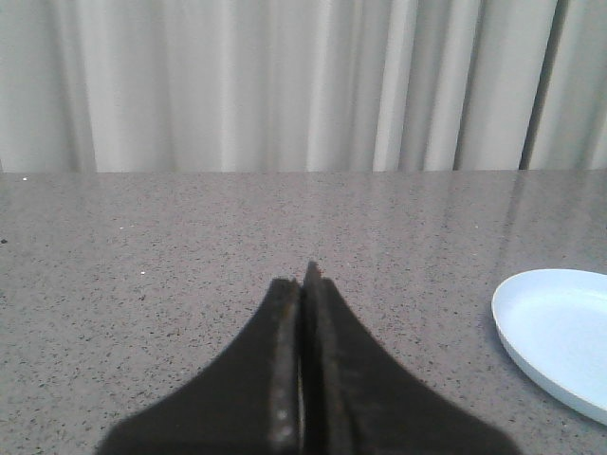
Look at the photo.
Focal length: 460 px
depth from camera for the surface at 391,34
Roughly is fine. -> 66 cm
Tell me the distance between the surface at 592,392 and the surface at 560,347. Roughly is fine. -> 5 cm
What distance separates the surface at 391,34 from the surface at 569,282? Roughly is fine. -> 40 cm
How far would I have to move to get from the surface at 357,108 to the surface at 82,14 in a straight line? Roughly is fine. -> 39 cm
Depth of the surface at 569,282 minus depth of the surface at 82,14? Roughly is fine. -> -17 cm
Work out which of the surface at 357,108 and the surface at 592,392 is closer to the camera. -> the surface at 592,392
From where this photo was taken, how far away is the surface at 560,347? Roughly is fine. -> 36 cm
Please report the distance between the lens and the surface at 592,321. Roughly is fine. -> 39 cm
